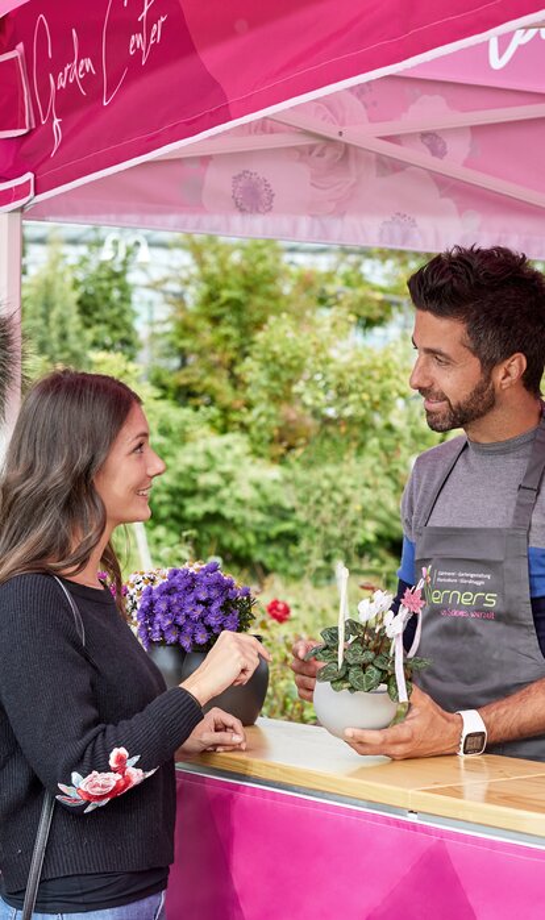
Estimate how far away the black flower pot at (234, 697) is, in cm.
280.5
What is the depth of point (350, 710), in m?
2.352
